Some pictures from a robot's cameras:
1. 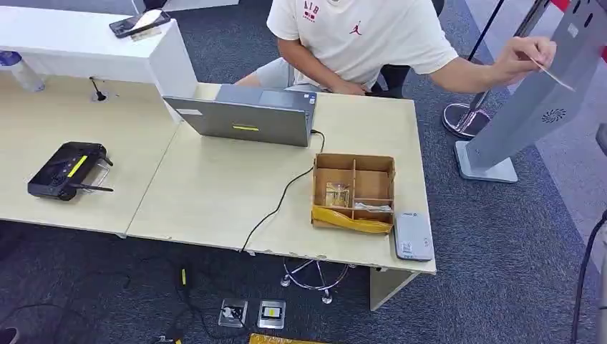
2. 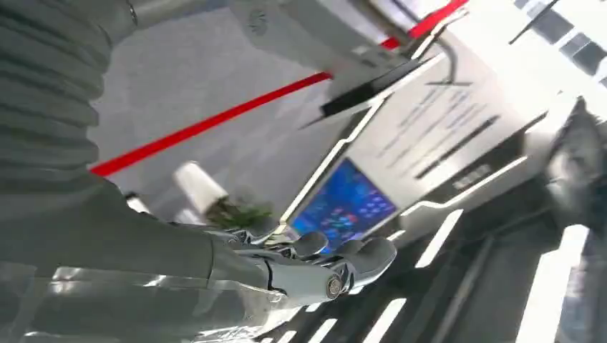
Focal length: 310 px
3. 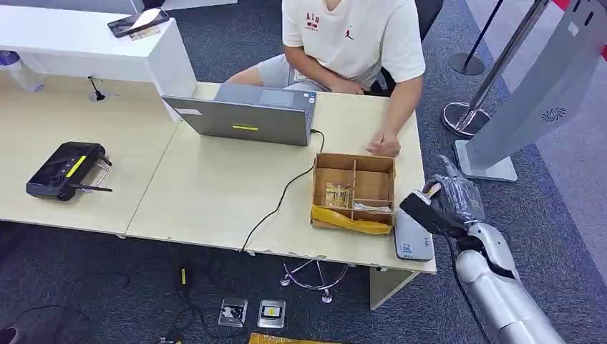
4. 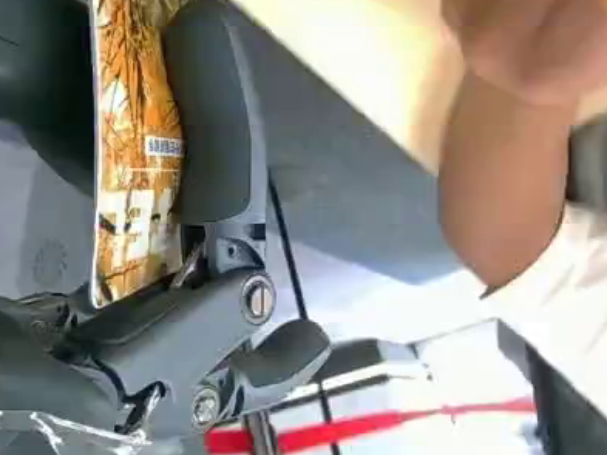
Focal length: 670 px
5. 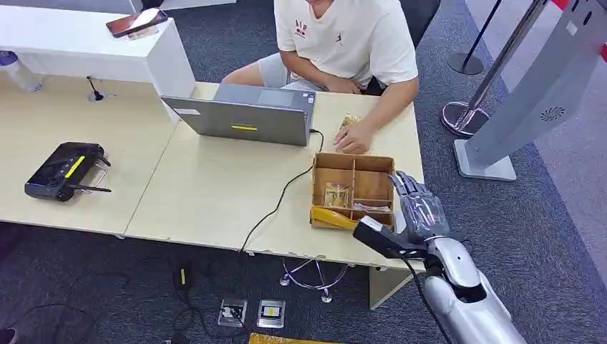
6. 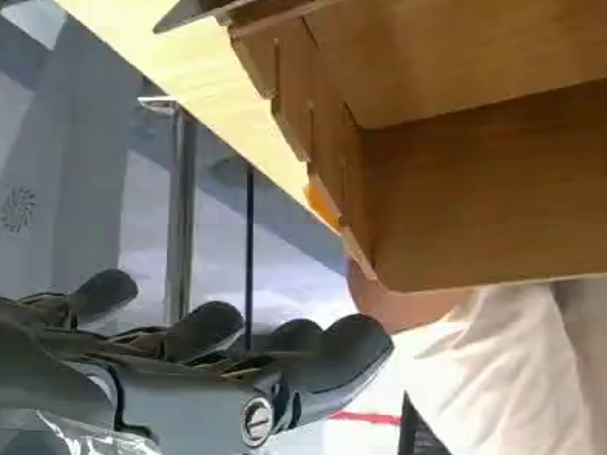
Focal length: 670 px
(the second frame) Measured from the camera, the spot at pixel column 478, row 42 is 4.20 meters away.
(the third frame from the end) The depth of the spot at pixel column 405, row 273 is 3.86 meters.
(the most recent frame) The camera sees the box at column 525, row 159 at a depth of 0.23 meters.
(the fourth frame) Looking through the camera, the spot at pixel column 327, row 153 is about 2.22 meters away.
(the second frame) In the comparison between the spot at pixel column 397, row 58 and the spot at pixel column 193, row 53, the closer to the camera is the spot at pixel column 397, row 58.
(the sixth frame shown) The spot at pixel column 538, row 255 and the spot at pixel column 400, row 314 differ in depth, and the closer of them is the spot at pixel column 538, row 255.
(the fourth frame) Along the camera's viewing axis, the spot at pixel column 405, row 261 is 3.60 meters out.
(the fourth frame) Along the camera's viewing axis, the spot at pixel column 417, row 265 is 3.74 meters out.
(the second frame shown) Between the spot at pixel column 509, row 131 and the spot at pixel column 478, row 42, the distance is 1.32 meters.
